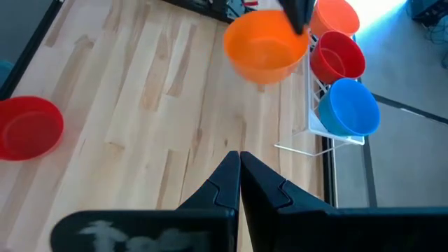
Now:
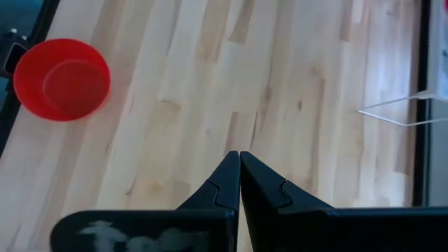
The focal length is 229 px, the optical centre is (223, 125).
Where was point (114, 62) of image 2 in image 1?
[69, 113]
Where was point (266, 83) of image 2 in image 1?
[197, 126]
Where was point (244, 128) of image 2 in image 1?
[178, 163]
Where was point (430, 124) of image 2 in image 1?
[330, 152]
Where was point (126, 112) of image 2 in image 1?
[76, 152]
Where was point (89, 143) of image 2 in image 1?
[40, 180]
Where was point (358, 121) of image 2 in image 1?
[275, 154]
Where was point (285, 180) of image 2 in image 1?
on the gripper
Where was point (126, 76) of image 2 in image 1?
[79, 124]
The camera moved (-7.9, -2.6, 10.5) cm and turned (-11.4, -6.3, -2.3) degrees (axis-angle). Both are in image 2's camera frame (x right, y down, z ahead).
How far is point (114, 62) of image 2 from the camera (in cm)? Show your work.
In image 1: (69, 113)
Lens distortion: small
Without the rotation = (69, 113) rotated by (11.4, 6.3, 2.3) degrees = (100, 63)
Parallax in x = 100 - 114 = -14 px
Pixels from centre = 100 - 223 = -123 px
Depth = (focal length · move right - pixels from centre · move ahead) / parallax = (229 · (-7.9) - (-123) · 10.5) / (-14) = (-1809.1 - (-1291.5)) / (-14) = -517.6 / (-14) = 37.0 cm
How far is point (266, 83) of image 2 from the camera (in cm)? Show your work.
In image 1: (197, 126)
Lens distortion: small
Without the rotation = (197, 126) rotated by (11.4, 6.3, 2.3) degrees = (223, 79)
Parallax in x = 223 - 266 = -43 px
Pixels from centre = 223 - 223 = 0 px
Depth = (focal length · move right - pixels from centre · move ahead) / parallax = (229 · (-7.9) - 0 · 10.5) / (-43) = (-1809.1 - 0) / (-43) = -1809.1 / (-43) = 42.1 cm
